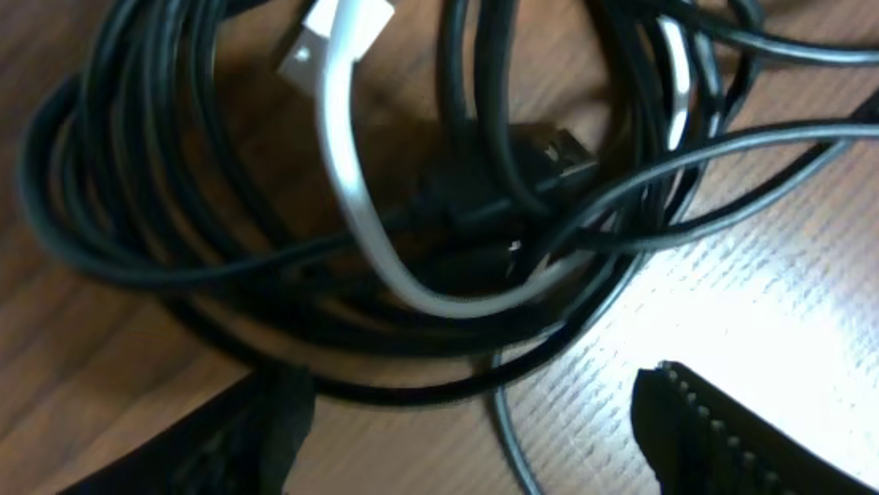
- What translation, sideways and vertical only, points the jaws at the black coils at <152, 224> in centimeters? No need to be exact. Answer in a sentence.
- In the wrist camera view, aligning the jaws with the black coils at <152, 224> takes a move of 7 centimetres to the left and 2 centimetres up.
